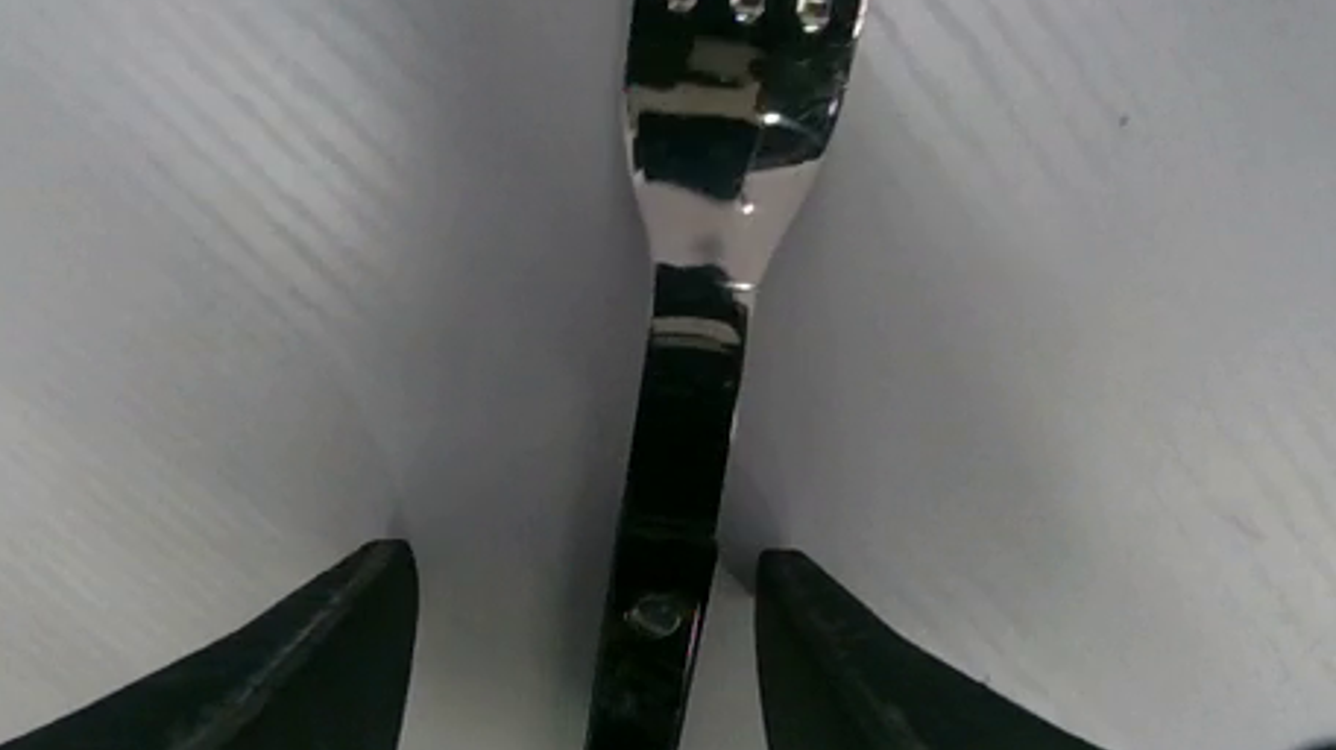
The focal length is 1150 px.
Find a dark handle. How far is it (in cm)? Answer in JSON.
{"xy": [648, 628], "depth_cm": 14.5}
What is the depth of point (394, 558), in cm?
14.2
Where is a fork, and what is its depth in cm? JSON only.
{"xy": [739, 57], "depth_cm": 11.9}
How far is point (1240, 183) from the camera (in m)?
0.13
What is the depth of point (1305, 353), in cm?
13.5
